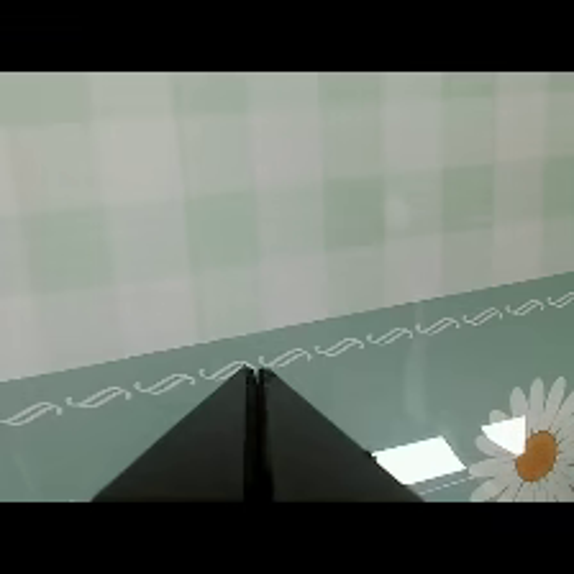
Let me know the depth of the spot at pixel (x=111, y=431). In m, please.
0.32 m.
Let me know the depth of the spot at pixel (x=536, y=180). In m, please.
0.39 m.
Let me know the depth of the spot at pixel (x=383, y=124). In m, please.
0.34 m.
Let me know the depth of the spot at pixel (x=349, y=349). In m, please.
0.37 m.
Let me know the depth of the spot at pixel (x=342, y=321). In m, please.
0.36 m.
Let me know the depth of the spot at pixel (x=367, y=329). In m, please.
0.37 m.
